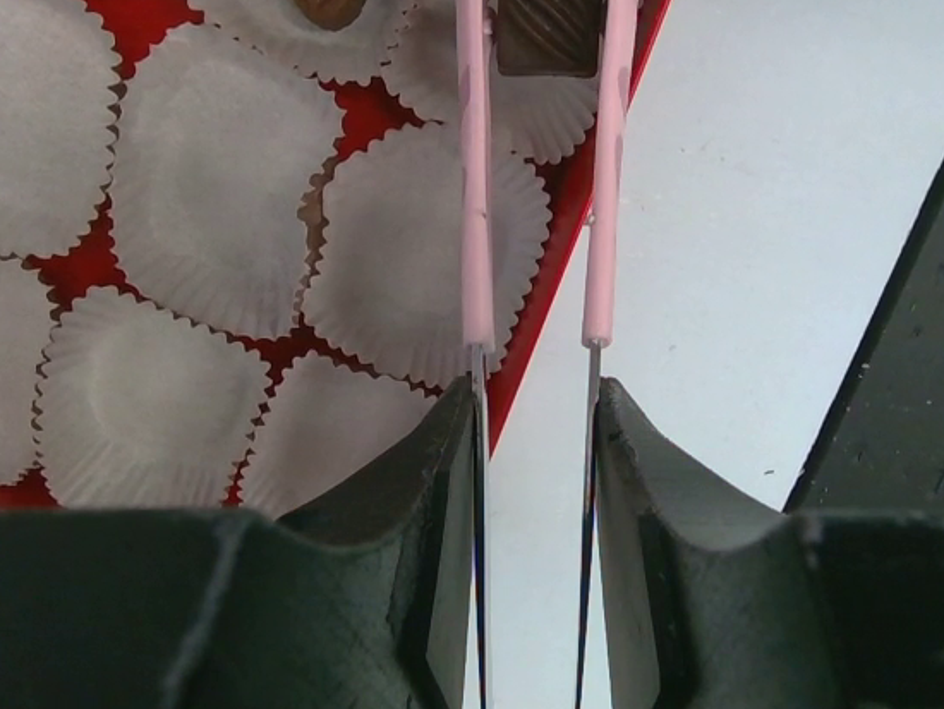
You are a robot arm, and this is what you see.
Euclidean distance the white paper cup at (225,138) to the red tray at (138,2) - 4cm
real length of the white paper cup at (225,138) - 8cm
viewer distance to the red tray at (138,2) - 19cm
the white paper cup at (225,138) observed depth - 20cm
